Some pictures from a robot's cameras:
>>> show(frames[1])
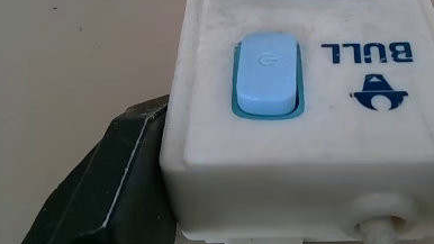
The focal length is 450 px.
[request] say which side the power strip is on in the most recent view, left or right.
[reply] Right.
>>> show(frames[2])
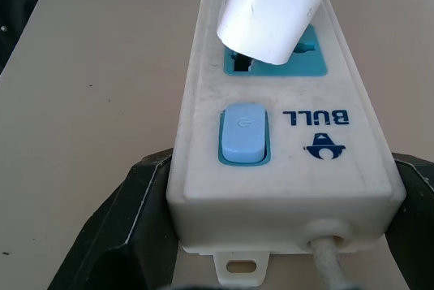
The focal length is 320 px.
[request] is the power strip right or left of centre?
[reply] Right.
